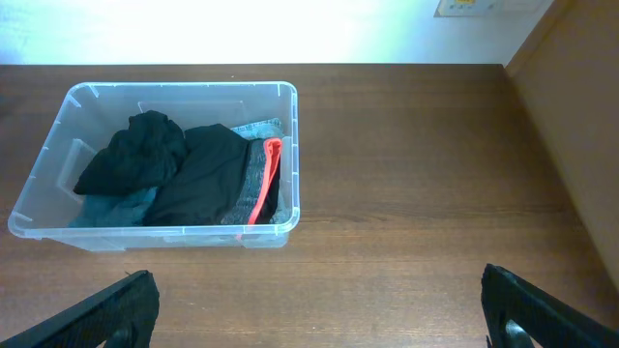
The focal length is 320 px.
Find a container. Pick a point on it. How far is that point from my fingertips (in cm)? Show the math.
Where the fingertips would meet: pixel (306, 288), depth ≈ 9.5 cm
Container: pixel (233, 104), depth ≈ 58.3 cm
Forward = object depth − fingertip depth = 58.3 − 9.5 = 48.8 cm
Right of the fingertips ≈ -13.6 cm
Down from the fingertips ≈ -16.1 cm
Total distance = √(forward² + right² + down²) = √(48.8² + (-13.6)² + (-16.1)²) = 53.2 cm
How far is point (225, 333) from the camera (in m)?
0.473
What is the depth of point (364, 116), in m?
0.704
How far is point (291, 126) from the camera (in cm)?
50.9
